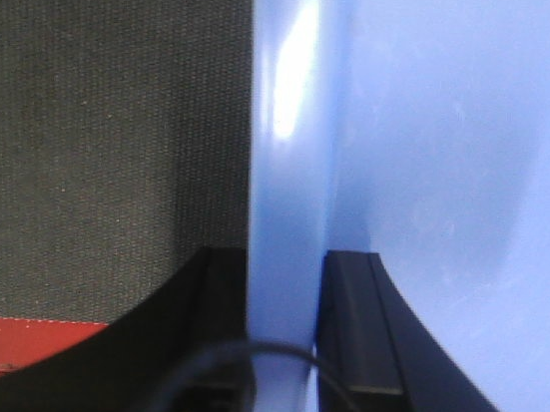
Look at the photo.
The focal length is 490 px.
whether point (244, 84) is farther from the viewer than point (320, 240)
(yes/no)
Yes.
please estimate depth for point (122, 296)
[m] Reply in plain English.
Roughly 0.197 m.
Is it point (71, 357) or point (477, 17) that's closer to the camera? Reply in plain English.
Going with point (71, 357).
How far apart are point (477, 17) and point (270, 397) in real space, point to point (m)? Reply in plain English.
It's about 0.098 m.
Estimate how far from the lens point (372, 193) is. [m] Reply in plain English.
Looks like 0.130 m.
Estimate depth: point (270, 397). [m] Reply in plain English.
It's 0.091 m away.
